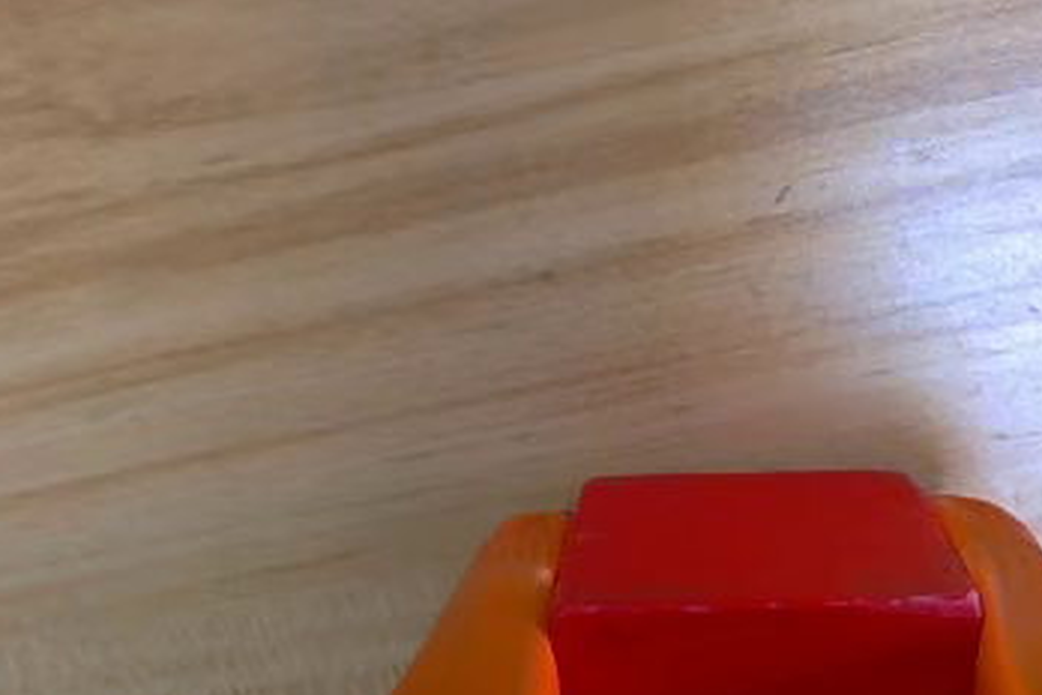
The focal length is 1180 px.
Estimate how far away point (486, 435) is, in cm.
15.0
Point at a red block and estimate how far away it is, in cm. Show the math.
Location: (762, 636)
Endpoints: (559, 671), (975, 658)
Size in the image = √((975 − 559)² + (671 − 658)²) = 416 px
True size ≈ 3.8 cm
Distance from the camera = focal length × true size ÷ size in the image = 1180 × 3.8 ÷ 416 = 10.8 cm
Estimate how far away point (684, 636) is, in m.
0.108
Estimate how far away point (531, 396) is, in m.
0.148
